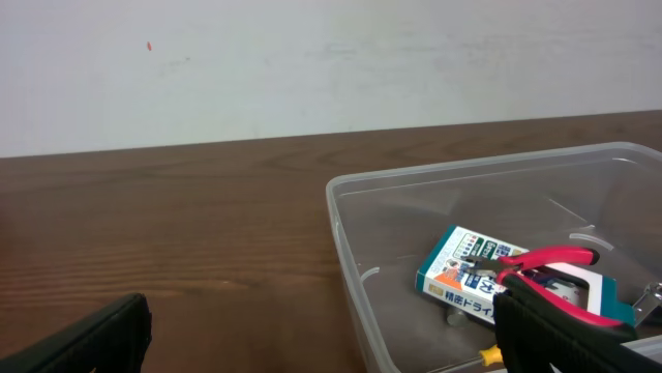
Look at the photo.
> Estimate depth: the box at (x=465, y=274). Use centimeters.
approx. 27.2 cm
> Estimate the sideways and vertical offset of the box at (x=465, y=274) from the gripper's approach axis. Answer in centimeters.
10.8 cm to the right, 11.0 cm down
